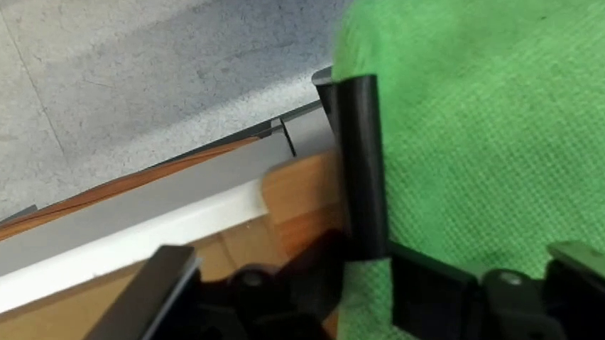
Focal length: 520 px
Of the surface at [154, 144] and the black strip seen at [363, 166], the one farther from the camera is the surface at [154, 144].
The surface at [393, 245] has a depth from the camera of fifteen centimetres.
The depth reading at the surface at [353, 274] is fifteen centimetres.
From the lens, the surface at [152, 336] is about ten centimetres away.
